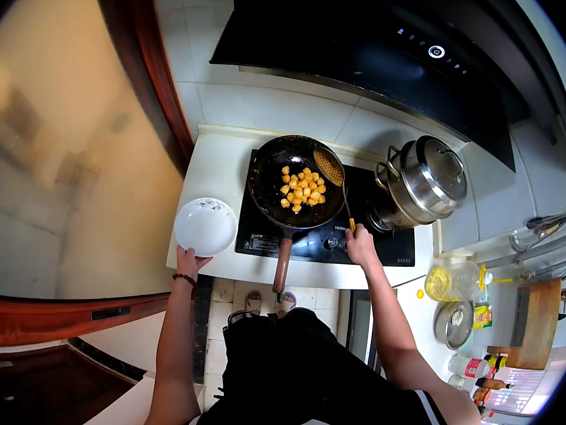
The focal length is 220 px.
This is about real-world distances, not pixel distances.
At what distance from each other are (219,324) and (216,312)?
0.10 m

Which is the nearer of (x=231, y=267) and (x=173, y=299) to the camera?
(x=173, y=299)

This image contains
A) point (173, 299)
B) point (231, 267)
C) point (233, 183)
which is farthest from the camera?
point (233, 183)

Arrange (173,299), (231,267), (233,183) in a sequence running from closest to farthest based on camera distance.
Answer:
(173,299) → (231,267) → (233,183)

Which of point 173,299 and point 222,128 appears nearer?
point 173,299

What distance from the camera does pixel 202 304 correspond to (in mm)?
1373

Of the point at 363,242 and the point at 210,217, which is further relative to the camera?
the point at 210,217

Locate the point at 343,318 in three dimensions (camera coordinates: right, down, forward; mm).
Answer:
(422, 731, 1329)

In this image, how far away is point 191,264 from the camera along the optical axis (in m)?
0.53

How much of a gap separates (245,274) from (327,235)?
338 mm

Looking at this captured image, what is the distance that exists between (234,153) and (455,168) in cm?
82.4

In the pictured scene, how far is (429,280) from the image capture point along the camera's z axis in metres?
0.79

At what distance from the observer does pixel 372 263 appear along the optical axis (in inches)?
17.79

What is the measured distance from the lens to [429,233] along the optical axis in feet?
3.00

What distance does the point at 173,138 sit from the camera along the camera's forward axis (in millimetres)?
760

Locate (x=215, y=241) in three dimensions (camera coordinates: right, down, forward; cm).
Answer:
(-20.1, 8.8, 62.3)

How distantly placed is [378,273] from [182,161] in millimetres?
862

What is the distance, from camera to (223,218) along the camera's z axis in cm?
65.4

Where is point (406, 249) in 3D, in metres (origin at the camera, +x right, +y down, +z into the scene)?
(0.780, 0.235, 1.197)

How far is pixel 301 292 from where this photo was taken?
60.66 inches

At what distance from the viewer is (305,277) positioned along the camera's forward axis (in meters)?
0.75

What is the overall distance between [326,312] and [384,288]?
1.22 metres

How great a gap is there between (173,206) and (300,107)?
613 millimetres
